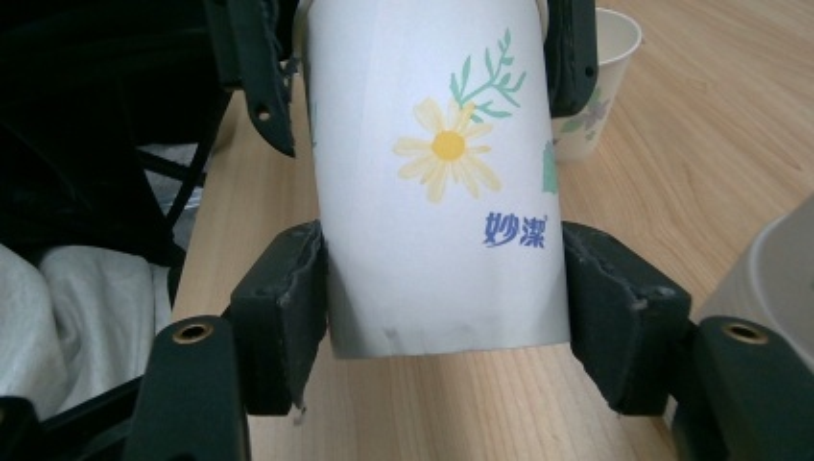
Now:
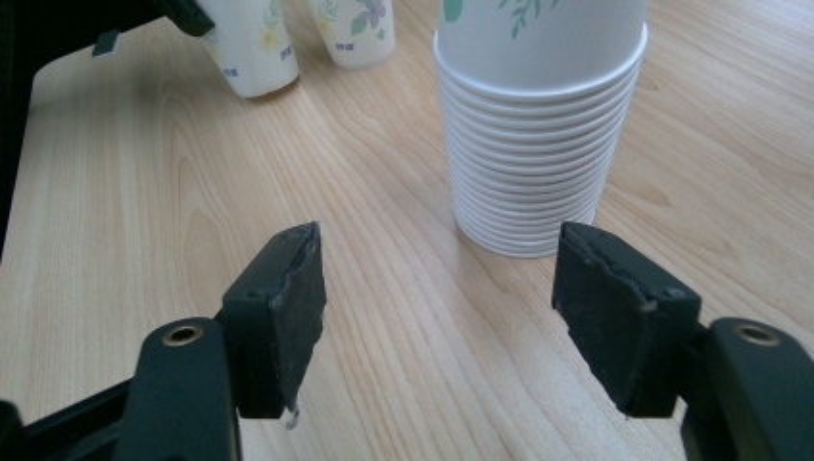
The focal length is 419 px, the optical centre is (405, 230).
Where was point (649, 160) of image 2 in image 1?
out of view
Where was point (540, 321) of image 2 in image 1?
out of view
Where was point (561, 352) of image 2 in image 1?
out of view
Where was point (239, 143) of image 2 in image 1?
hidden
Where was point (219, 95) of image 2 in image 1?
hidden
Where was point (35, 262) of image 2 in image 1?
[209, 290]
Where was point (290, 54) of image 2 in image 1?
hidden
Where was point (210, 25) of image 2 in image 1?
moved
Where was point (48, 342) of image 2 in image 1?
hidden
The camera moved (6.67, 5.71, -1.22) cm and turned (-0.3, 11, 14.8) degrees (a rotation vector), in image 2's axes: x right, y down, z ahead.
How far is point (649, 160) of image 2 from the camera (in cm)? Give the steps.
In image 1: out of view, so can't triangulate
Depth by eye ≈ 22.4 cm
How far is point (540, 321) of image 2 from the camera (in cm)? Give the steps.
In image 1: out of view, so can't triangulate
Depth by eye ≈ 18.2 cm
